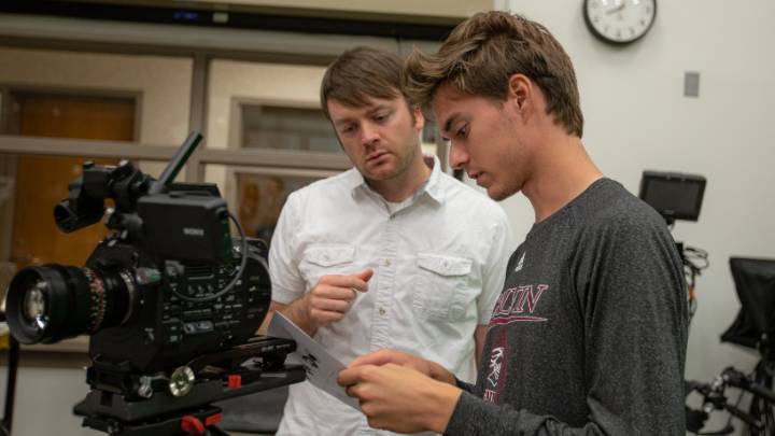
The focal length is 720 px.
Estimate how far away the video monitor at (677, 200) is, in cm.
284.2
